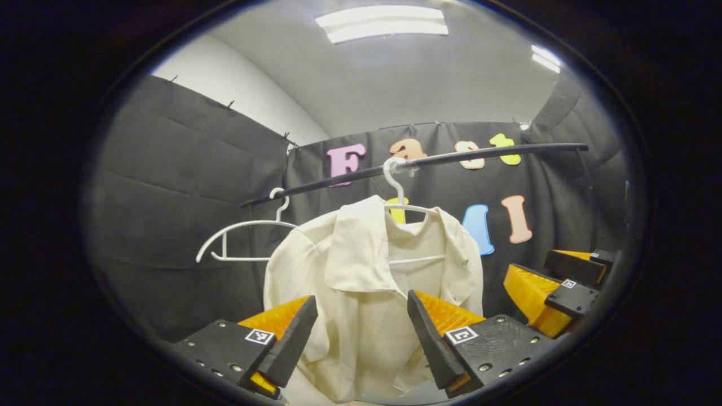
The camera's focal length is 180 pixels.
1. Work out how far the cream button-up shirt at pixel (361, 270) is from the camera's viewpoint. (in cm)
22.7
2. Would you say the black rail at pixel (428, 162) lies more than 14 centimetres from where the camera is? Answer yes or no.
yes
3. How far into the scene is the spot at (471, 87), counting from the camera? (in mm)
1512
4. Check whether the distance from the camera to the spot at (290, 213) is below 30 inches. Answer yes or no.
no
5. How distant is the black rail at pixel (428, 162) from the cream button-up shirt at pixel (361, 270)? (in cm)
24.3
